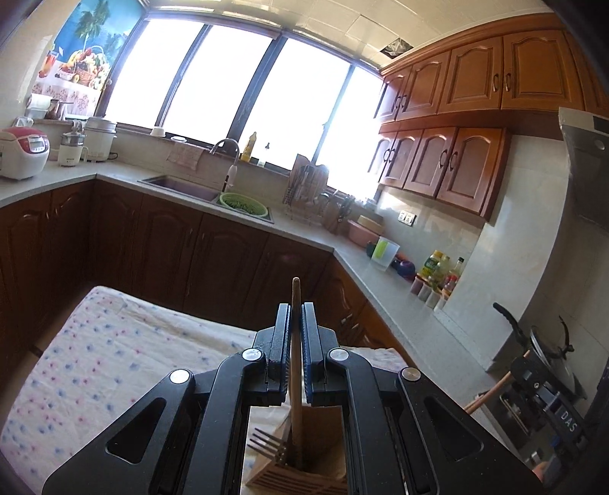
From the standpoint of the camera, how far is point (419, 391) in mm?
62

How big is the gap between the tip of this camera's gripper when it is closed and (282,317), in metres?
0.015

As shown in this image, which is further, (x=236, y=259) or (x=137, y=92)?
(x=137, y=92)

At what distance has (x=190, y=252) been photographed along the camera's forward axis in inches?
45.32

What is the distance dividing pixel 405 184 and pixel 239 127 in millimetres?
1264

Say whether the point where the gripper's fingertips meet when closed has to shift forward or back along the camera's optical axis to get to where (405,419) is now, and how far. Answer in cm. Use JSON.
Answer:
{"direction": "back", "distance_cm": 7.5}

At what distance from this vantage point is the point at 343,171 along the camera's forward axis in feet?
6.064

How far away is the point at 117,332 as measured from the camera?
310 mm

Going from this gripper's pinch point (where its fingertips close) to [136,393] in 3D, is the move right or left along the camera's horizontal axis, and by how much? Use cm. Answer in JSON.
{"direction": "left", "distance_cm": 22.4}

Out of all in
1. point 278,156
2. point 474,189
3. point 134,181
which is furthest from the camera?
point 278,156

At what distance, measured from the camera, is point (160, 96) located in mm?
1380

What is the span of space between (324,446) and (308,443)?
2.0cm

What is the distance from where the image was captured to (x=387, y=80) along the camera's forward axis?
4.674 ft

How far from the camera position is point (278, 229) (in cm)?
119.9

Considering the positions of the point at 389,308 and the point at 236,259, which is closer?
the point at 389,308

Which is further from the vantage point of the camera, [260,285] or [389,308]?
[260,285]

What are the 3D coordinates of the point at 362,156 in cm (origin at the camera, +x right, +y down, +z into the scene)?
(58.2, -78.6, 180.1)

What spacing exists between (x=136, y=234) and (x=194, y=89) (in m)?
1.259

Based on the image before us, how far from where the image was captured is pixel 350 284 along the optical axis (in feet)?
3.275

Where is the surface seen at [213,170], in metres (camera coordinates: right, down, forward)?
(-0.551, -0.553, 1.503)

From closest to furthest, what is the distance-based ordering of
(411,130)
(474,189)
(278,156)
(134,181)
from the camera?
(474,189), (134,181), (411,130), (278,156)

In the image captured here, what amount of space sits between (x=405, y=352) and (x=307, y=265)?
2.533ft

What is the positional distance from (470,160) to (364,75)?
54.51 inches

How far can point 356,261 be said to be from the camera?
1174mm

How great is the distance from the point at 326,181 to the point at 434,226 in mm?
765

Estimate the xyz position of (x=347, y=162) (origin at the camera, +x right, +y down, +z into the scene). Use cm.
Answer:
(45.2, -73.4, 183.0)

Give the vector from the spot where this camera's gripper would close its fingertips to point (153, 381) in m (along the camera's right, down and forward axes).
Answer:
(-0.210, 0.164, 0.138)
